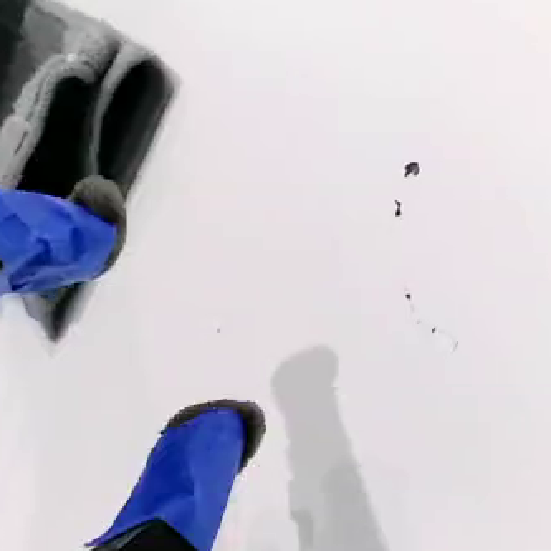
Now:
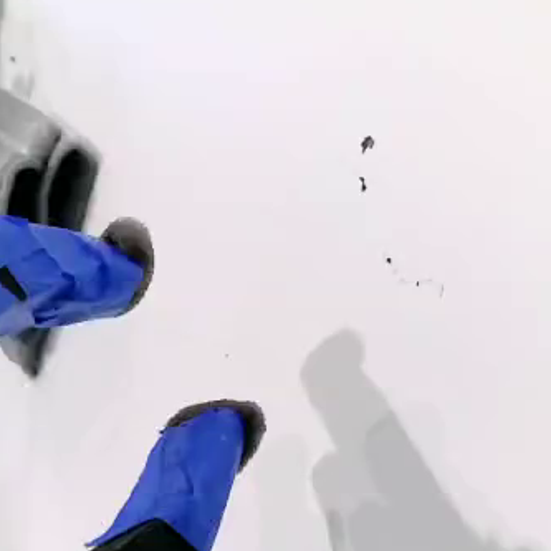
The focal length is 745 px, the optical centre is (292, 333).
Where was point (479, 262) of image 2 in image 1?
[499, 329]
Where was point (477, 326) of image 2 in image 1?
[483, 392]
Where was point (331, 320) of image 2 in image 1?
[335, 334]
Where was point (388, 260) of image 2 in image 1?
[407, 296]
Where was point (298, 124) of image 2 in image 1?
[341, 122]
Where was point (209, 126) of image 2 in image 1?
[243, 88]
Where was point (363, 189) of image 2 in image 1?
[397, 214]
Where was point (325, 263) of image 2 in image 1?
[340, 275]
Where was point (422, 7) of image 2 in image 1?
[499, 46]
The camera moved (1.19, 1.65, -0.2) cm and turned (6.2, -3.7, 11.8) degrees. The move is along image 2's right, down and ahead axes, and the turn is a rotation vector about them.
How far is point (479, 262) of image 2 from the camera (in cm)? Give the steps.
Same point in image 1: (499, 329)
Lens distortion: small
Corrected for the turn = (499, 329) rotated by (-6.2, 3.7, -11.8) degrees = (555, 362)
Parallax in y = 362 - 262 = 100 px
Pixels from centre = 362 - 333 = 29 px
Depth = (focal length * move down - pixels from centre * move ahead) / parallax = (745 * 1.65 - 29 * (-0.2)) / 100 = (1229.25 - (-5.8)) / 100 = 1235.05 / 100 = 12.4 cm
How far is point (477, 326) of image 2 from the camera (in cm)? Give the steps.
Same point in image 1: (483, 392)
Lens distortion: small
Corrected for the turn = (483, 392) rotated by (-6.2, 3.7, -11.8) degrees = (554, 429)
Parallax in y = 429 - 326 = 103 px
Pixels from centre = 429 - 333 = 96 px
Depth = (focal length * move down - pixels from centre * move ahead) / parallax = (745 * 1.65 - 96 * (-0.2)) / 103 = (1229.25 - (-19.2)) / 103 = 1248.45 / 103 = 12.1 cm
